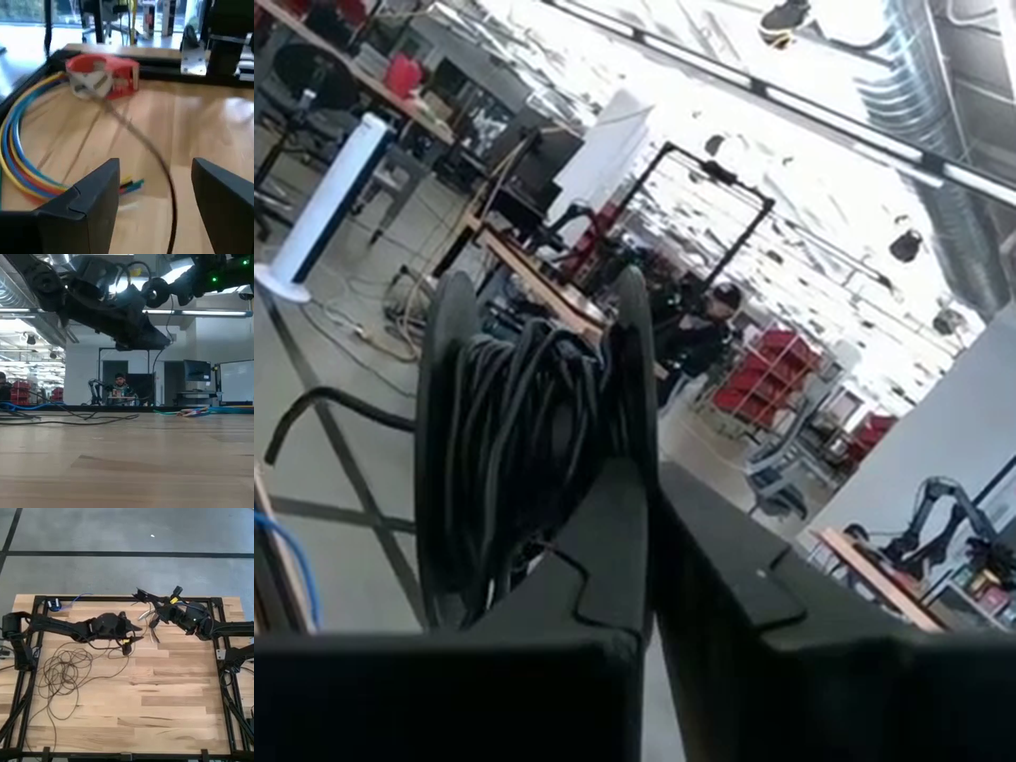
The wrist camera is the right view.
Please report how much more distance separates the camera from the spot at pixel 792,103 than from the spot at pixel 579,405.
A) 695 centimeters
B) 405 centimeters
Answer:
B)
the spot at pixel 689,64 vs the spot at pixel 328,332, which is further away
A) the spot at pixel 689,64
B) the spot at pixel 328,332
Answer:
A)
Tell me the distance between the camera and the spot at pixel 964,460.
A) 436 centimeters
B) 211 centimeters
C) 103 centimeters
Answer:
A)
How far from the camera would you say the spot at pixel 810,429 is?
A) 1029 centimeters
B) 489 centimeters
C) 111 centimeters
D) 233 centimeters
Answer:
B)
